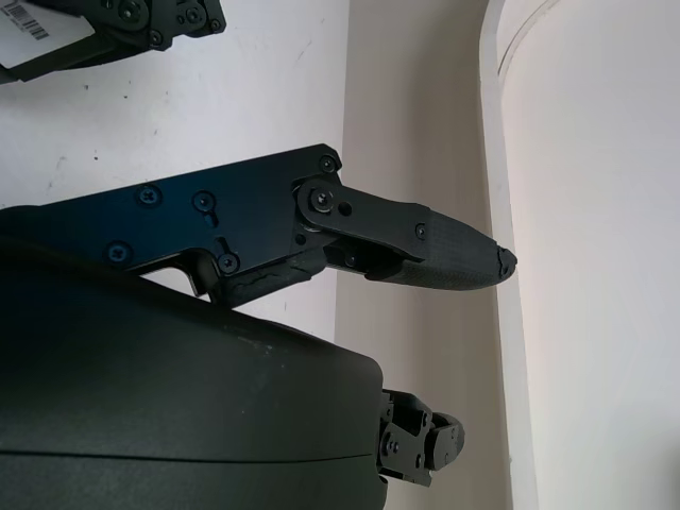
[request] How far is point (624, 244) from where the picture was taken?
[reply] I'd estimate 65.4cm.
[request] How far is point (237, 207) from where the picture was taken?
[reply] I'd estimate 7.9cm.
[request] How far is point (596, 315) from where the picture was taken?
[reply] I'd estimate 63.4cm.
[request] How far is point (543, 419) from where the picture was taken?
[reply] I'd estimate 61.2cm.
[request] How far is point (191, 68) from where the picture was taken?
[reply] I'd estimate 34.7cm.
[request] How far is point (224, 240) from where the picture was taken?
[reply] I'd estimate 7.7cm.
